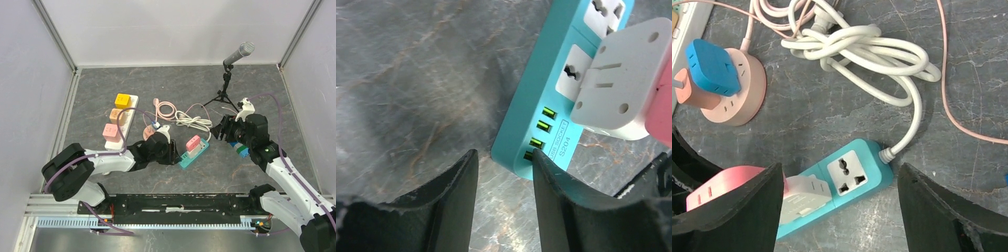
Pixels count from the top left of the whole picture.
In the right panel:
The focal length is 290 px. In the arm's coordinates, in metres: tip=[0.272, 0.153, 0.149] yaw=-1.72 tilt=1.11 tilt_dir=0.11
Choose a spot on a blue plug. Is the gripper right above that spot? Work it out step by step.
Blue plug: pixel (729, 88)
Going straight down, the gripper lands at: (912, 175)
Error right in the image ≈ -0.194 m
Error up in the image ≈ 0.101 m
Image right, in the arm's axes = (cos(yaw), sin(yaw)) = (cos(-1.72), sin(-1.72)) = (-0.149, -0.989)
Image up, in the arm's axes = (-sin(yaw), cos(yaw)) = (0.989, -0.149)
Move = error right · image right + error up · image up = -0.194 · (-0.149, -0.989) + 0.101 · (0.989, -0.149) = (0.129, 0.177) m
New position = tip + move = (0.272, 0.153) + (0.129, 0.177) = (0.401, 0.330) m
Distance to move = √(0.129² + 0.177²) = 0.219 m
Lined up (within 0.02 m)? 0.219 ≥ 0.02, so no
